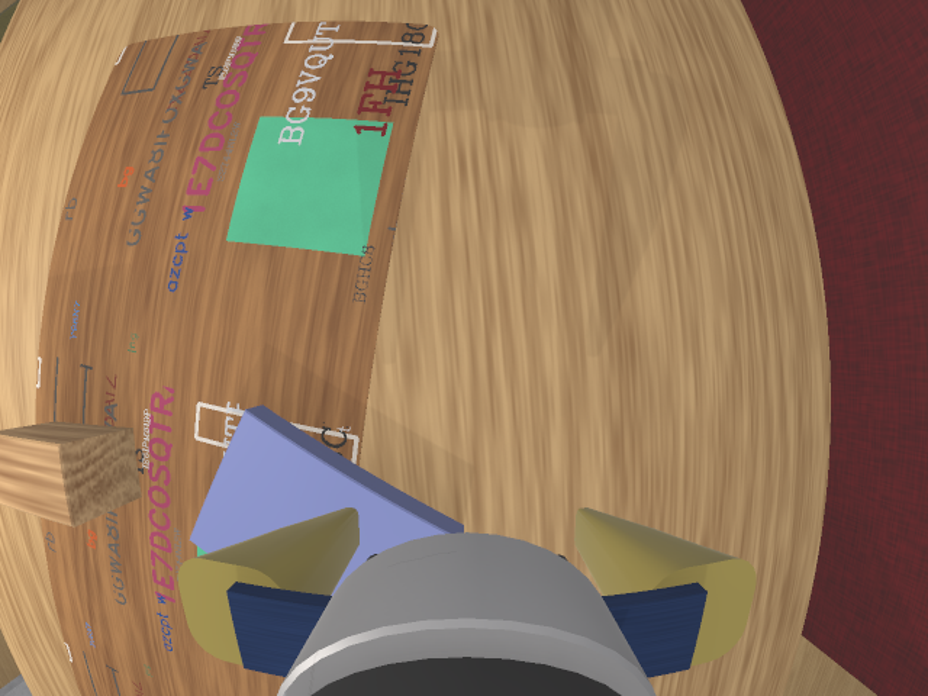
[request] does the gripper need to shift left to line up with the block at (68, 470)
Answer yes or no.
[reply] Yes.
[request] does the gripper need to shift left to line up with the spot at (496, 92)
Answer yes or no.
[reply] No.
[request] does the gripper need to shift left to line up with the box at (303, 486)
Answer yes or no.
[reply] Yes.
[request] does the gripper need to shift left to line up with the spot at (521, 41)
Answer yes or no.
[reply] No.
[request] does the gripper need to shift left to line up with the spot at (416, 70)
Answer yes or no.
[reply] Yes.
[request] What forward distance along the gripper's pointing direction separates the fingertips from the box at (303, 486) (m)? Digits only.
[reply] 0.023
